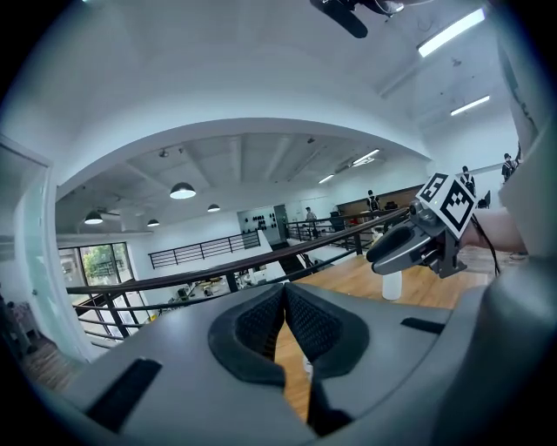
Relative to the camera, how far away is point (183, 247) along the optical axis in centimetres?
631.3

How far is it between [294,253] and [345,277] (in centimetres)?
45.9

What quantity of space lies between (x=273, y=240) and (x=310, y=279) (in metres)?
7.216

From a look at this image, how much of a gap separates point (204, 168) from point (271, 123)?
438.6cm

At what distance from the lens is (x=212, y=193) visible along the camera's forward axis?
6635 millimetres

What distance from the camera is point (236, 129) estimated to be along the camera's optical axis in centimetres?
116.4

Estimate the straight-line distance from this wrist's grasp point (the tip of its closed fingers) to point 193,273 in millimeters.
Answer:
1089

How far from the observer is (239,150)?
3.964 meters

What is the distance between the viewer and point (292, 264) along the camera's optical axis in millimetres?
6505

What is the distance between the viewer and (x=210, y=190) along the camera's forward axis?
6582 mm

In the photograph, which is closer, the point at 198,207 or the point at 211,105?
the point at 211,105

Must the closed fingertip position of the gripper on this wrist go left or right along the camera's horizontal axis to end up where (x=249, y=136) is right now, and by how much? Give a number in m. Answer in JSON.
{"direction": "left", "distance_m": 0.940}

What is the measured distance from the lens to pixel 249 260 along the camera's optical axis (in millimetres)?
1018

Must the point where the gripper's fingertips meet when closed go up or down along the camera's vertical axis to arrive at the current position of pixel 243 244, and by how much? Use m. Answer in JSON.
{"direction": "down", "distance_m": 1.310}

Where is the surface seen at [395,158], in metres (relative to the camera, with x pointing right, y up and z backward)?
(5.511, 2.990, -4.774)

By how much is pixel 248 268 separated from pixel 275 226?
7208mm

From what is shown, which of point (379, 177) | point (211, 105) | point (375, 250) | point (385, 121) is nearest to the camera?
point (375, 250)

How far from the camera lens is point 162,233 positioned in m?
5.963

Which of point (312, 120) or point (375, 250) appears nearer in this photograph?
point (375, 250)

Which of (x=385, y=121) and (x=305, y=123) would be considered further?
(x=385, y=121)

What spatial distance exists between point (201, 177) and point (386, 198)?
347.27 inches

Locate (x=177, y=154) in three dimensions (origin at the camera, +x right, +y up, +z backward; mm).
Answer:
(-3065, 1970, -3050)

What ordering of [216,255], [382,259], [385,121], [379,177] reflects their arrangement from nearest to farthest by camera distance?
[382,259], [385,121], [379,177], [216,255]

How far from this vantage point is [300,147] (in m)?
4.603

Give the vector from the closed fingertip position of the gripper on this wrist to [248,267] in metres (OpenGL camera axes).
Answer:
(-0.265, -0.319, -0.885)

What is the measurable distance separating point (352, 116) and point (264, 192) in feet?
20.978

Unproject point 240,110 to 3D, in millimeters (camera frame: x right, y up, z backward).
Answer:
(-394, 1091, -1036)
